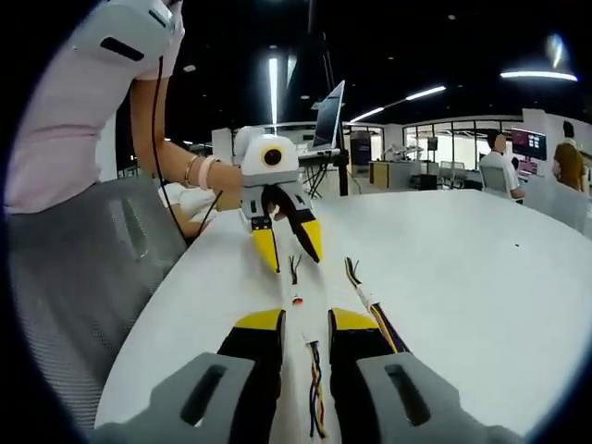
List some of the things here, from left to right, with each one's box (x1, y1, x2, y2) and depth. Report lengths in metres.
1. multicolored wire bundle: [289, 254, 303, 305]; 0.258 m
2. laptop: [299, 80, 345, 158]; 0.640 m
3. multicolored wire bundle: [345, 257, 411, 353]; 0.126 m
4. office desk: [369, 161, 421, 191]; 4.514 m
5. gray mesh chair: [439, 161, 467, 189]; 3.730 m

